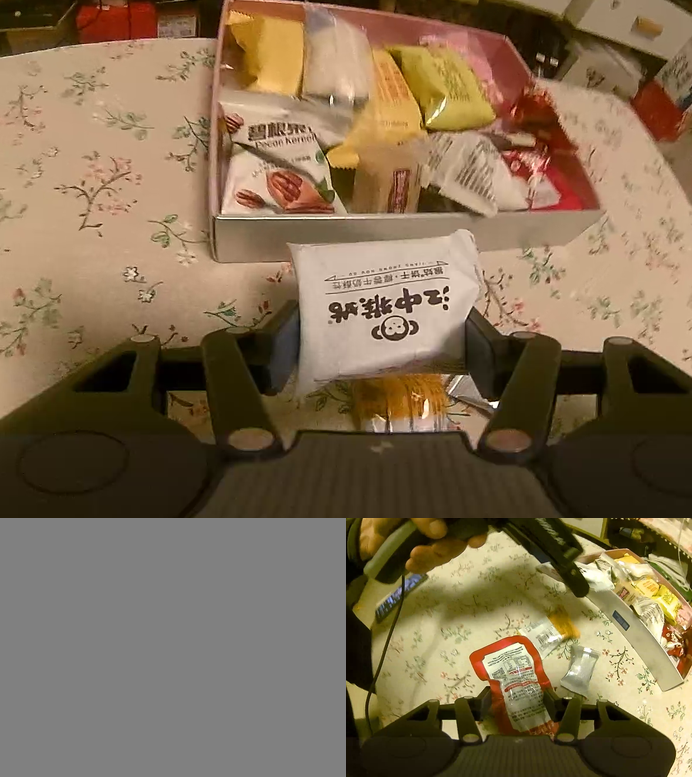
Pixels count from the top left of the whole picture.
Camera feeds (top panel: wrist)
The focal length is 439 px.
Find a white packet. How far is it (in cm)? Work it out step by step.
Position in the image: (388, 310)
Edges: (300, 318), (475, 304)
Size in pixels = √((475 − 300)² + (318 − 304)²) = 176 px
Real size ≈ 5.8 cm
Depth = focal length × real size / size in pixels = 439 × 5.8 / 176 = 14.5 cm
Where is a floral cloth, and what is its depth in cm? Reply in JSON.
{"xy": [71, 192], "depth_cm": 21.1}
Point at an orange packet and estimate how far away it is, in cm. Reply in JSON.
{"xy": [400, 403], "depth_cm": 19.5}
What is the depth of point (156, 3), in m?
0.61
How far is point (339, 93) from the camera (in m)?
0.24
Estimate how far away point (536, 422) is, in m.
0.06
